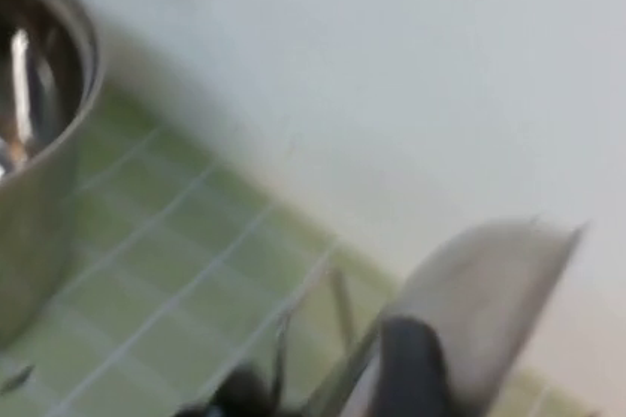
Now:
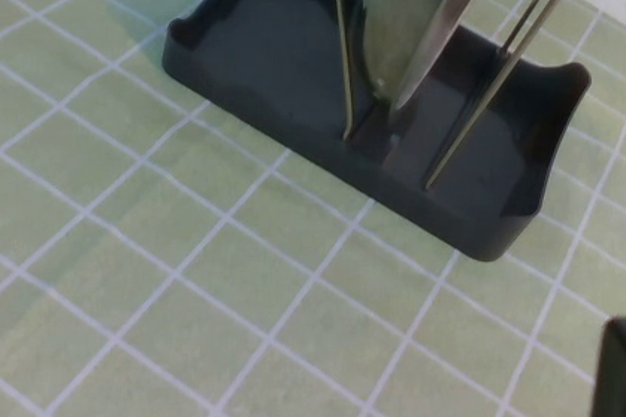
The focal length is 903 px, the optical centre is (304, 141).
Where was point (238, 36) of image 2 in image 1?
out of view
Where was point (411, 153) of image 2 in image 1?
out of view
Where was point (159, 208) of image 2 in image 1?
out of view
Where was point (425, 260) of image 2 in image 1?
out of view
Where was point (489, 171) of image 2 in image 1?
out of view
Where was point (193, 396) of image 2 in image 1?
out of view
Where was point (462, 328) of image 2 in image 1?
out of view
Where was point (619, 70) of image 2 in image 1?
out of view
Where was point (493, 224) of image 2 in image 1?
out of view
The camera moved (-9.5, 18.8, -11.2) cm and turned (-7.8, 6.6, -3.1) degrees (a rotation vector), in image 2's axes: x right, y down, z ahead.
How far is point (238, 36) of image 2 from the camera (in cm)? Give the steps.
Match in image 1: out of view, so can't triangulate
Estimated depth ≈ 50.1 cm
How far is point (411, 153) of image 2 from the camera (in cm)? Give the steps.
Match in image 1: out of view, so can't triangulate
Estimated depth ≈ 48.2 cm
